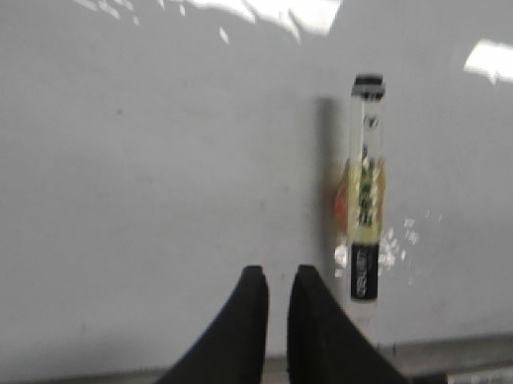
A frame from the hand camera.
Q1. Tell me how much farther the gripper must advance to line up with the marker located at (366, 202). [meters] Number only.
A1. 0.101

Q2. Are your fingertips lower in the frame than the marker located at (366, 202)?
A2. yes

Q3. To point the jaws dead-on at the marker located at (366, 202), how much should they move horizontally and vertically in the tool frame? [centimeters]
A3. right by 4.0; down by 2.2

